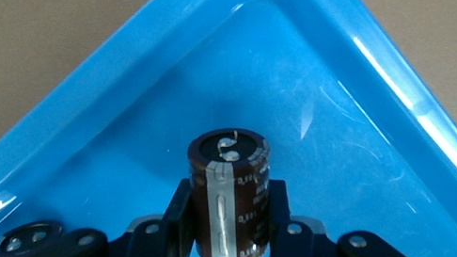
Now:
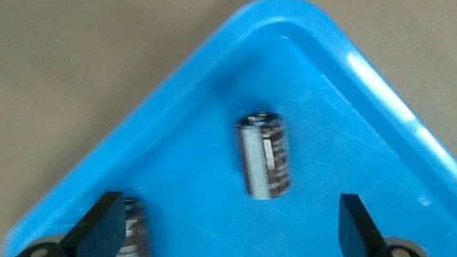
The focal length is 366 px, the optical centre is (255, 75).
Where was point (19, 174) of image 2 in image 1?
out of view
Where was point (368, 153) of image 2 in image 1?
[375, 166]
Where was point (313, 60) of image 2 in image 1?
[307, 37]
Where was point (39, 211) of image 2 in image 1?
out of view
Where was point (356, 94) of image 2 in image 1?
[367, 85]
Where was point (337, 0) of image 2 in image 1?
out of view
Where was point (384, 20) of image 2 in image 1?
out of view
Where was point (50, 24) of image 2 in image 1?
out of view
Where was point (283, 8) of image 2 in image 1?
out of view
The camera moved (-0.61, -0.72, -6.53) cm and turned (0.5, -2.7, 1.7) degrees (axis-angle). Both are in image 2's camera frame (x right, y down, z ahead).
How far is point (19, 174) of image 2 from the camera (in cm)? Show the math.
In image 1: out of view, so can't triangulate
Estimated depth ≈ 25.3 cm
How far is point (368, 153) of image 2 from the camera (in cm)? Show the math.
In image 1: (375, 166)
Lens distortion: small
Without the rotation = (375, 166) rotated by (-0.5, 2.7, -1.7) degrees = (397, 167)
Shift in x = 397 − 368 = 29 px
Pixels from centre = 397 − 255 = 142 px
Depth = (focal length × move right − pixels from centre × move ahead) ÷ shift = (366 × (-0.61) − 142 × (-6.53)) ÷ 29 = (-223.26 − (-927.26)) ÷ 29 = 704 ÷ 29 = 24.3 cm
